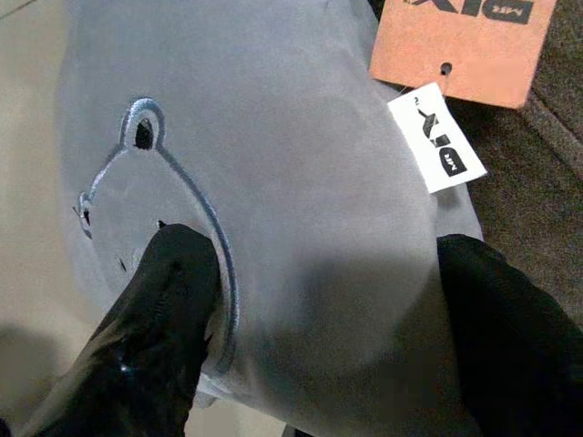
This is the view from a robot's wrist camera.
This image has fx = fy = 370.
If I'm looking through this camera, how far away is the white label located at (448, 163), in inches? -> 3.5 in
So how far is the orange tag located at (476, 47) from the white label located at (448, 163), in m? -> 0.030 m
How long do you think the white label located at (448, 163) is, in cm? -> 2.5 cm
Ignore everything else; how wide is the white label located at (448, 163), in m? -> 0.012 m
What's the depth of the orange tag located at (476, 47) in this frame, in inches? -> 3.6 in
